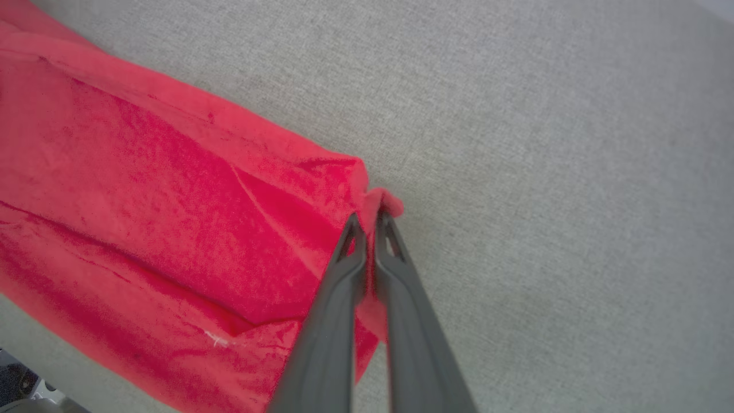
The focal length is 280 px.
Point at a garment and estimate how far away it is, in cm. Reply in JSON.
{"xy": [171, 218], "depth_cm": 16.7}
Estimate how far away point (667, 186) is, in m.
0.177
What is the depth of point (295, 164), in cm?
16.4
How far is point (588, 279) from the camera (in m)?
0.169
